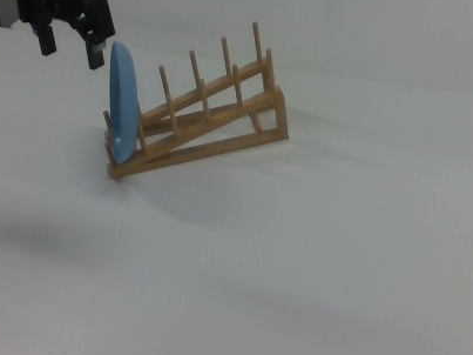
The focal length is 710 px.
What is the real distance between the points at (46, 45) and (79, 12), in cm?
9.3
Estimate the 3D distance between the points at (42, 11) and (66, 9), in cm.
4.6
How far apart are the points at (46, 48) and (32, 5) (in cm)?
6.1
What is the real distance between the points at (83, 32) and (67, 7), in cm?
3.7
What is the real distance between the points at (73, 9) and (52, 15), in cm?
4.4
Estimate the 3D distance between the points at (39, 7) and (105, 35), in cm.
10.3
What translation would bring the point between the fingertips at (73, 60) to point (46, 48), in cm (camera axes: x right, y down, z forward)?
-4.0, -1.7, 1.5
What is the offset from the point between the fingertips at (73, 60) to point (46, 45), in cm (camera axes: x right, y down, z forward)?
-4.0, -2.1, 1.4
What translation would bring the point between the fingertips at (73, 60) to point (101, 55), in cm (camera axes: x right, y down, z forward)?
4.4, -0.4, -3.8
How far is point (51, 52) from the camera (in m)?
0.975
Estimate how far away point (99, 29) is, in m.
0.877
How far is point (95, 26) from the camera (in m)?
0.874
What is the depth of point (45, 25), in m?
0.958
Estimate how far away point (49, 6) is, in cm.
91.3
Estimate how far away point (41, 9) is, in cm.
91.7
